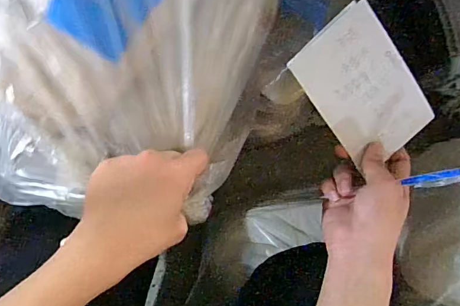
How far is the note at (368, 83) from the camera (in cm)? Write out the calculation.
Opposite edges: (322, 28), (403, 146)
Physical size: about 14.6 cm
Size in the image = sqrt((403 - 322)^2 + (146 - 28)^2) = 143 px
Focal length: about 420 px
Distance from the camera = focal length * physical size / size in the image = 420 * 14.6 / 143 = 42.9 cm
